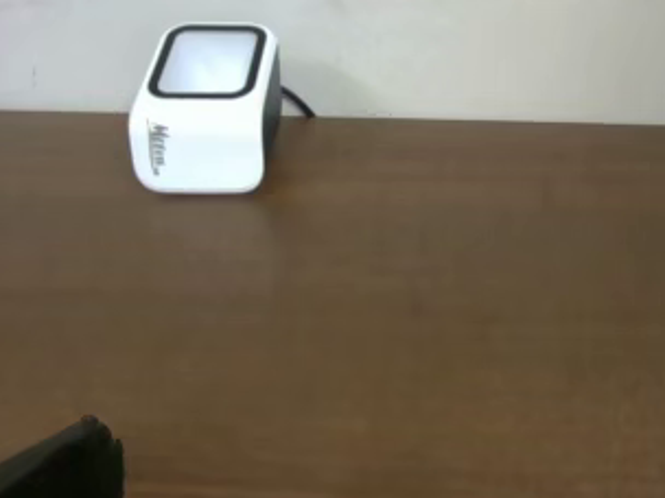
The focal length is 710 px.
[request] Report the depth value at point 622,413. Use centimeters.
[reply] 31.6cm
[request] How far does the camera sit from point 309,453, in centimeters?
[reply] 31.6cm
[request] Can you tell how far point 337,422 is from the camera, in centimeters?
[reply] 32.9cm
